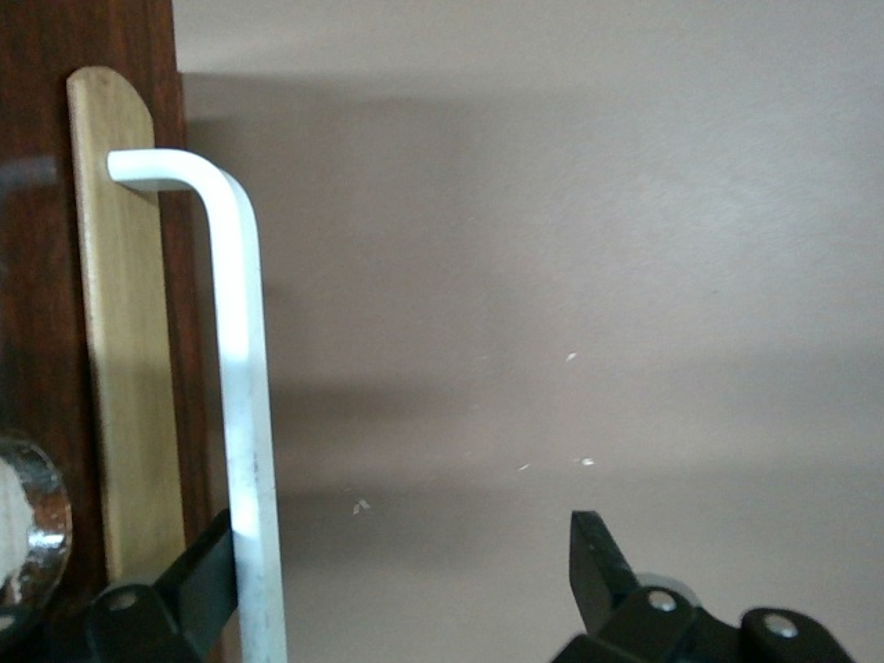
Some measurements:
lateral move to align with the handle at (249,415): left 0.036 m
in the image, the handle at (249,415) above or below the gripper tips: above
